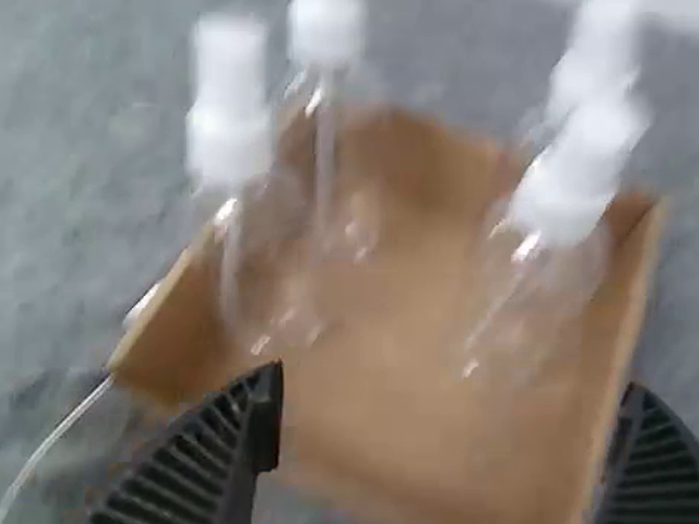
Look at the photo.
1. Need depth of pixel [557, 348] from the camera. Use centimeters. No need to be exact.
I'd estimate 32 centimeters.
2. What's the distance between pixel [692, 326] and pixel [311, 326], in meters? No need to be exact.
It comes to 0.19 meters.
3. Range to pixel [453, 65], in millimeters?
Around 433 millimeters.
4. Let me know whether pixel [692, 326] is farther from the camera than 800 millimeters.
no
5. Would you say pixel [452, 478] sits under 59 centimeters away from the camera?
yes
